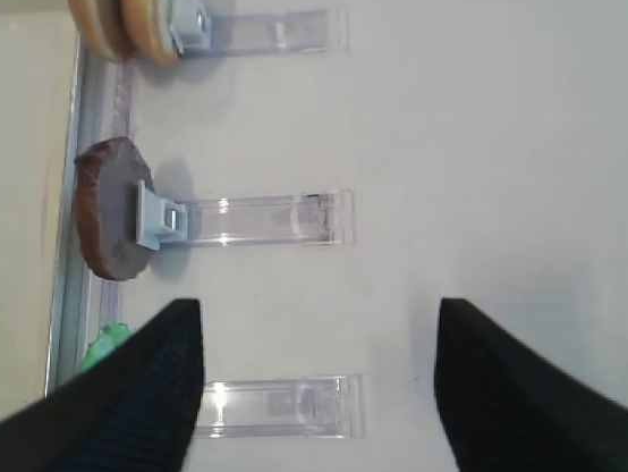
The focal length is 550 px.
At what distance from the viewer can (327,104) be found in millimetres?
405

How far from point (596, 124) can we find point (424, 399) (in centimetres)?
22.2

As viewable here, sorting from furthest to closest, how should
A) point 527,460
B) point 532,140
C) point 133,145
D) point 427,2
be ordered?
1. point 427,2
2. point 532,140
3. point 133,145
4. point 527,460

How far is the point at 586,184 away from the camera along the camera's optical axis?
374 millimetres

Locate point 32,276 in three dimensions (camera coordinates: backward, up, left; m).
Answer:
(-0.401, -0.029, 0.201)

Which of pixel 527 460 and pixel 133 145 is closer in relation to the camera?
pixel 527 460

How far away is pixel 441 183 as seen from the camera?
384 mm

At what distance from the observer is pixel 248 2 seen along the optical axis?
16.91 inches

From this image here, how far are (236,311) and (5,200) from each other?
0.194 metres

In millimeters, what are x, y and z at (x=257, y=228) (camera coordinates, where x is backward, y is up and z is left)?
(-391, 5, 40)

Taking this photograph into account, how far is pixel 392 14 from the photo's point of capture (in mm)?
416

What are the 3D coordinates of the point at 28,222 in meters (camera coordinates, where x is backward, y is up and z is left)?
(-0.409, 0.010, 0.208)

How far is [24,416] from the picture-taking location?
7.5 cm

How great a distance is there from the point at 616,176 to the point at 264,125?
24.6 centimetres

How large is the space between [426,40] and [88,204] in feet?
0.866

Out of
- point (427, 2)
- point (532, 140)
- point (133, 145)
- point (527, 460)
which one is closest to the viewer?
point (527, 460)

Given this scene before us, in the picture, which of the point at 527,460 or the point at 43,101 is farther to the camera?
the point at 43,101

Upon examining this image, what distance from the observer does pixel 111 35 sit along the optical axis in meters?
0.355

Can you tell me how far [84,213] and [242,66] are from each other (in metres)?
0.176

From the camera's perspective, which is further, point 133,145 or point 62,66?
point 62,66

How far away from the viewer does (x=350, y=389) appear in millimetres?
365

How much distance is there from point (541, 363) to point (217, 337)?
31.1 cm

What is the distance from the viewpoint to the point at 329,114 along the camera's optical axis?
1.323 ft
